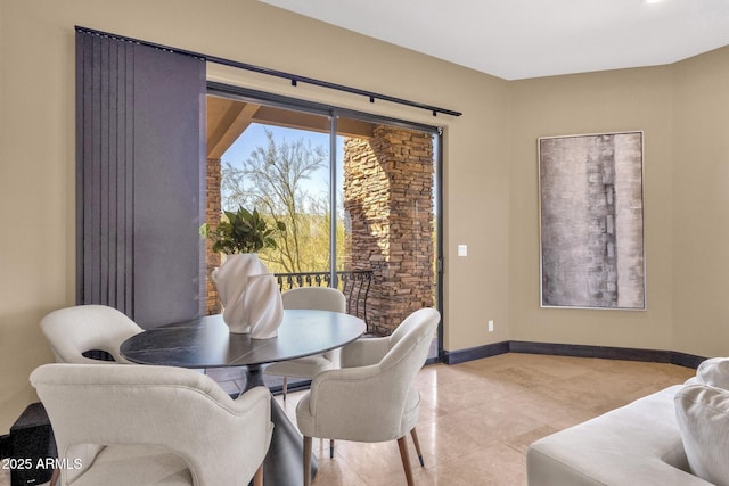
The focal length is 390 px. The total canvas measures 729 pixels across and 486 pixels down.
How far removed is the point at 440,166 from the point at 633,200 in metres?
2.03

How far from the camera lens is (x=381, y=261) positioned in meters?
3.87

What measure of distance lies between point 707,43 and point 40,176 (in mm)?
5354

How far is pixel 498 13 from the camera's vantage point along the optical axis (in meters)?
3.13

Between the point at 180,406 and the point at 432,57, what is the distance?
3820 millimetres

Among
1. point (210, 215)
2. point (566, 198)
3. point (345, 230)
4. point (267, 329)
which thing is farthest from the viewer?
point (566, 198)

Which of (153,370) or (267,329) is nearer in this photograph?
(153,370)

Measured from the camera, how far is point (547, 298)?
14.2 ft

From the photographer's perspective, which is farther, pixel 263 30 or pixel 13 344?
pixel 263 30

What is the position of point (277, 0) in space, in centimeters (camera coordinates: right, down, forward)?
(-65, -181, 294)

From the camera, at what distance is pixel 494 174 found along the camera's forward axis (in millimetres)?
4379

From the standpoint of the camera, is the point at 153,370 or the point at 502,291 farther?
the point at 502,291

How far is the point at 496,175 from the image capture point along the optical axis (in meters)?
4.39

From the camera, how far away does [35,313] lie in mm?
2285

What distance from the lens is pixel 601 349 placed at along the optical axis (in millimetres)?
4191

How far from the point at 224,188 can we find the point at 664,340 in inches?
177

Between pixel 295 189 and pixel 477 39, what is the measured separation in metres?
2.13

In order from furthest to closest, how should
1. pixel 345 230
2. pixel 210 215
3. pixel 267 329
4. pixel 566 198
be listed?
pixel 566 198 → pixel 345 230 → pixel 210 215 → pixel 267 329

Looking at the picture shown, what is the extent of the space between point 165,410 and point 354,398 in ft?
2.57

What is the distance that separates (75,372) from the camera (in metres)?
1.02

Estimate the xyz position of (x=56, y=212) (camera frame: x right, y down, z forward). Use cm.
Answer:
(-183, -18, 234)

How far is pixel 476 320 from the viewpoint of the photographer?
422 cm

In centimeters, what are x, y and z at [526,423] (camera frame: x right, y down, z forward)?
(109, 122, 265)
